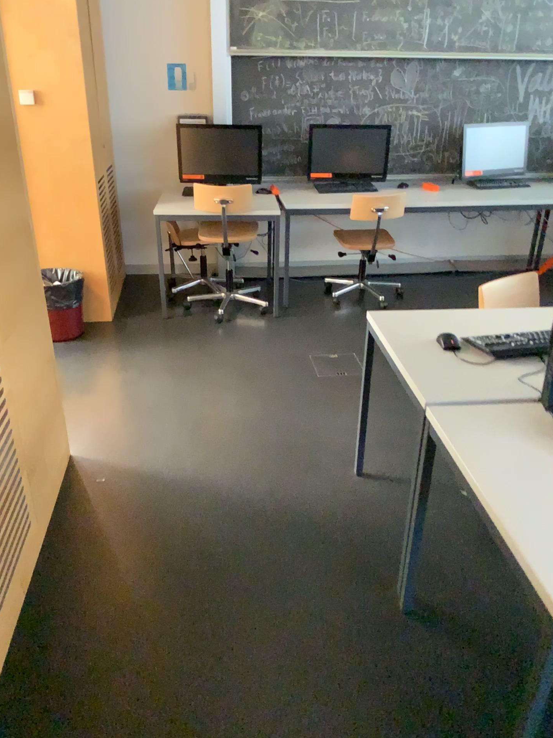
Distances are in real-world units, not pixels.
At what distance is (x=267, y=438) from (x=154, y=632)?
1.14 meters

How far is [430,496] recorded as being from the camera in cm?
248

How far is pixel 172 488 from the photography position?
2499 millimetres

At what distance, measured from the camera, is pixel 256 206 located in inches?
157

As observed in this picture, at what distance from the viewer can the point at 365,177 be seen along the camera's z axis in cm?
453

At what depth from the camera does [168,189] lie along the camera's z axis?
4.91m

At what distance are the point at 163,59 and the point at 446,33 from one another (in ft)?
6.73

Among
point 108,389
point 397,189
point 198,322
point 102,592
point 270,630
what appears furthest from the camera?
point 397,189

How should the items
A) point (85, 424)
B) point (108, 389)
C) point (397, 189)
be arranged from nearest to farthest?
point (85, 424), point (108, 389), point (397, 189)

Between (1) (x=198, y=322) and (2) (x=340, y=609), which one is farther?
(1) (x=198, y=322)

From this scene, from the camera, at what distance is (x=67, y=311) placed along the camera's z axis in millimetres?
3735

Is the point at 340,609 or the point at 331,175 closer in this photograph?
the point at 340,609

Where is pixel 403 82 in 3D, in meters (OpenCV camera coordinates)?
(0.97, -2.18, 4.65)

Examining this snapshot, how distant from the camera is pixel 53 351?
3641 millimetres

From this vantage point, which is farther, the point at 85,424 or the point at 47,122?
the point at 47,122

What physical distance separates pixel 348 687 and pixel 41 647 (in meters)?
0.90

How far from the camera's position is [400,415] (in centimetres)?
273

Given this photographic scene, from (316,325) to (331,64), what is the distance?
77.2 inches

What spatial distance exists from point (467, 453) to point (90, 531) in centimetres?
145

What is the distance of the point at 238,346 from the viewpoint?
150 inches

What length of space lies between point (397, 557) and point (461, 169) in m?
3.46

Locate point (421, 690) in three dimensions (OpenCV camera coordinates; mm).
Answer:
(398, 885, 1703)

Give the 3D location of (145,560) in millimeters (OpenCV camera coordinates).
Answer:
(-451, 661, 2133)
